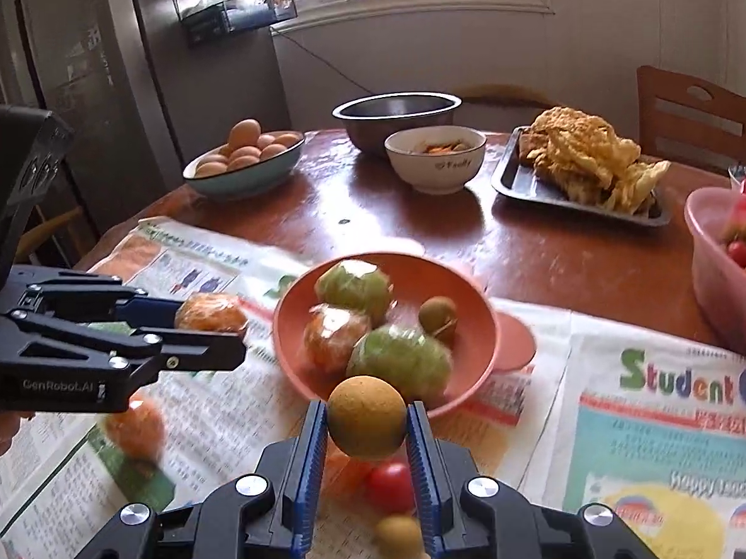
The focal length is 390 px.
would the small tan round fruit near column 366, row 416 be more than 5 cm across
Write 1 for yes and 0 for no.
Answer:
0
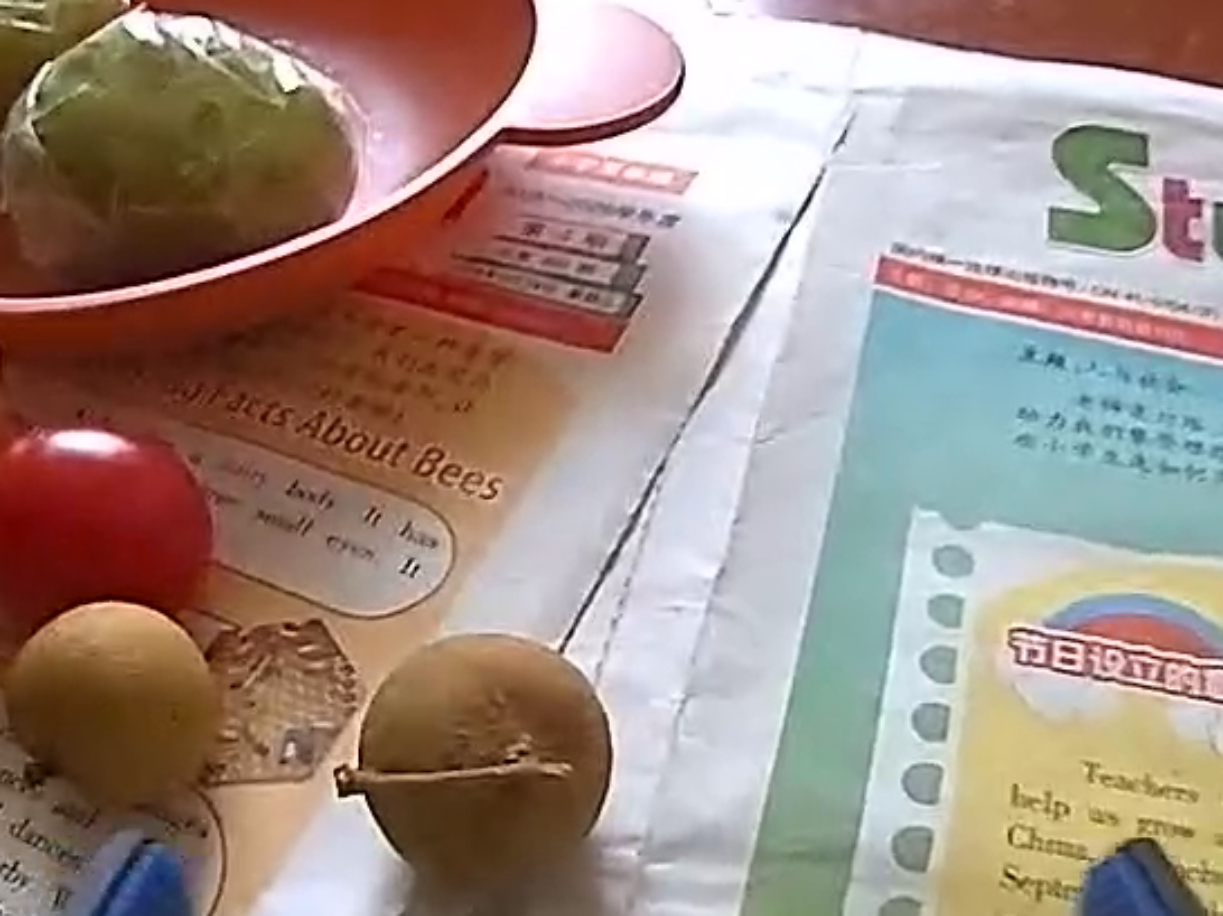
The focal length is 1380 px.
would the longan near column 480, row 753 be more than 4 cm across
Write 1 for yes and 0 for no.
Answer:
0
